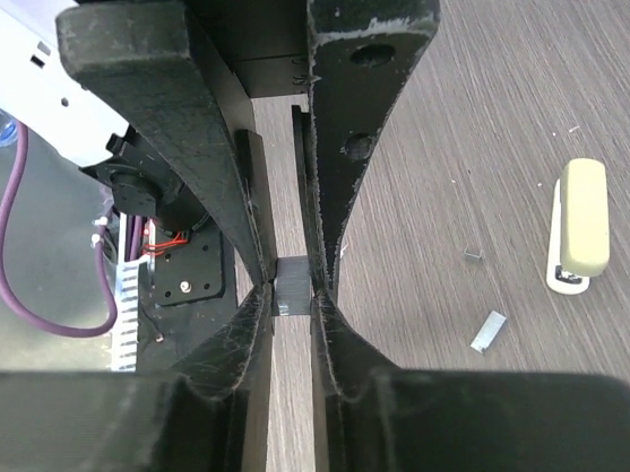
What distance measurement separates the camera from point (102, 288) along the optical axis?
42.0 centimetres

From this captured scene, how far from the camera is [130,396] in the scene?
0.03m

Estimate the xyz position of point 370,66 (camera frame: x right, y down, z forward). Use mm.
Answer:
(10, -31, 81)

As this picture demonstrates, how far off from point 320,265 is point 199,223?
31.0 centimetres

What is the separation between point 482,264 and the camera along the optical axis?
1.231 feet

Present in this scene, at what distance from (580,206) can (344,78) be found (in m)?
0.31

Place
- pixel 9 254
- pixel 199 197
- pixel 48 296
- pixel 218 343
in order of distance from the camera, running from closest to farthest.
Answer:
1. pixel 218 343
2. pixel 199 197
3. pixel 48 296
4. pixel 9 254

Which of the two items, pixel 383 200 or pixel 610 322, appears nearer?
pixel 610 322

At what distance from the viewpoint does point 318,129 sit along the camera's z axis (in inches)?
3.90

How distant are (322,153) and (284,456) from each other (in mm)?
308

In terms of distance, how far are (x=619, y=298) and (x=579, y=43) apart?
0.855 feet

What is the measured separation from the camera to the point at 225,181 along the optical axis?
11.3cm

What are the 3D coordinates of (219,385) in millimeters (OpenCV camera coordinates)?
(-15, 24, 68)

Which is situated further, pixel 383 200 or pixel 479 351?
pixel 383 200

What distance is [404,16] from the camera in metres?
0.07

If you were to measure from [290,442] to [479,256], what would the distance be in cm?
21.8

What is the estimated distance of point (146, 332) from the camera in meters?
0.41

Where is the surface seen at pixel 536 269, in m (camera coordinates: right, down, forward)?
(0.180, 0.027, 0.365)

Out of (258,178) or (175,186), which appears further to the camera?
(175,186)

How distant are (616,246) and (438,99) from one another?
0.21 meters

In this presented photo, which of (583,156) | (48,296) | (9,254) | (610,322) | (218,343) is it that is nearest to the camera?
(218,343)

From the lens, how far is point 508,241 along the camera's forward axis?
37.9cm

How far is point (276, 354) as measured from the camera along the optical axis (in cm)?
38.0
